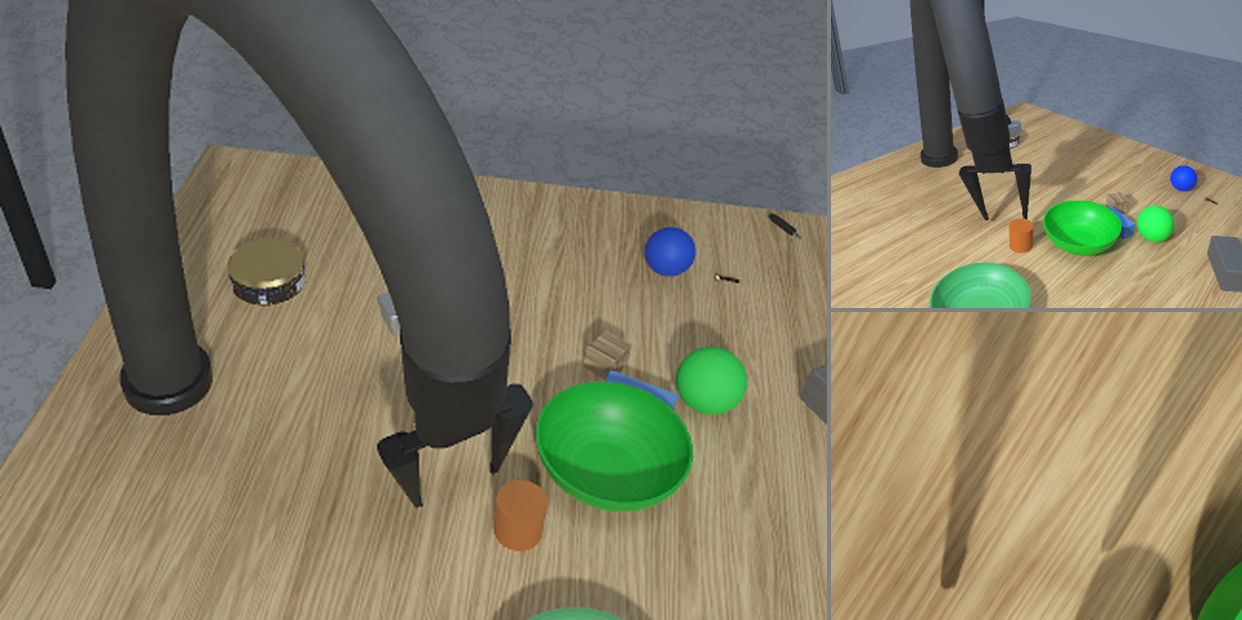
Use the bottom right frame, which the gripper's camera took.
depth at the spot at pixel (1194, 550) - 6.7 in
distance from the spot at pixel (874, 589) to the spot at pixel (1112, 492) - 4.9 in
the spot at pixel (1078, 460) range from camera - 6.1 in
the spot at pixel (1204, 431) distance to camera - 6.4 in
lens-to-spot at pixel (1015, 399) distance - 5.8 in
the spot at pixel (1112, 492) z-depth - 6.3 in
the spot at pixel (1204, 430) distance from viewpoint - 6.4 in
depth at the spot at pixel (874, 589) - 5.8 in
